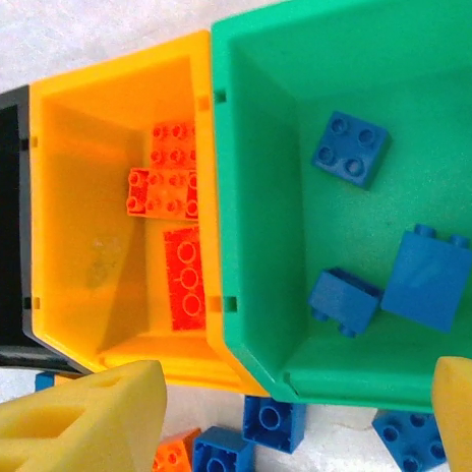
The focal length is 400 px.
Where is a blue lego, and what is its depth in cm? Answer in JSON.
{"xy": [351, 151], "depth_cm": 20.8}
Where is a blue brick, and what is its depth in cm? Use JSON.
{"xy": [274, 425], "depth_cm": 22.3}
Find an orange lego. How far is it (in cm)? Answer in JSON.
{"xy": [172, 454], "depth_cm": 25.0}
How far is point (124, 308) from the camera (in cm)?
26.2
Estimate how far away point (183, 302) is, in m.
0.244
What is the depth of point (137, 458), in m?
0.079
